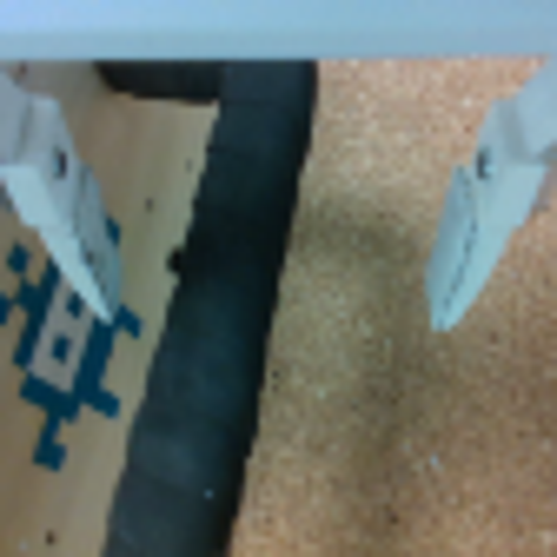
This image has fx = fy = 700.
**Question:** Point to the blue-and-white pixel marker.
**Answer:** 62,334

